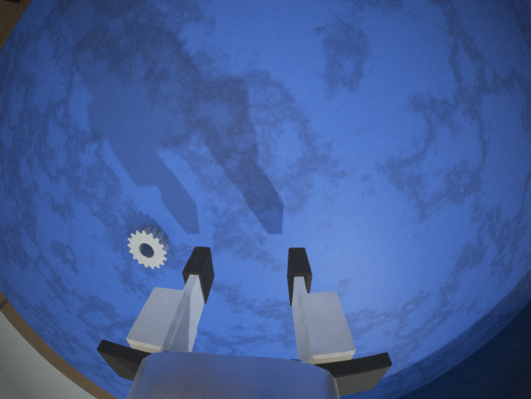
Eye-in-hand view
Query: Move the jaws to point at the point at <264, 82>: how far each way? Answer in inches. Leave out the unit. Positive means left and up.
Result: (0, 4)
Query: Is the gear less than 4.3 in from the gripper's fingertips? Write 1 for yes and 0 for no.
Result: 1
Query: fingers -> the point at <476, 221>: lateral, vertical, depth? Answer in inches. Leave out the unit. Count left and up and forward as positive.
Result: (-8, 0, 1)
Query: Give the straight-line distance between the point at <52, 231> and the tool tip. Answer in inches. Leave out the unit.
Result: 8
